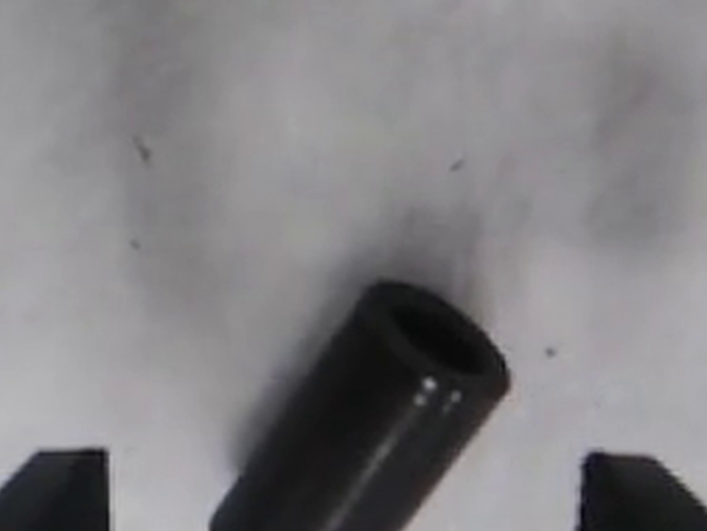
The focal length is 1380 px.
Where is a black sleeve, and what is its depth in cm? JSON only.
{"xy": [360, 450], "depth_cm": 14.3}
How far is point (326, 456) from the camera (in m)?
0.145
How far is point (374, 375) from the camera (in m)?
0.142
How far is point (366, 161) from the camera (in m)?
0.145
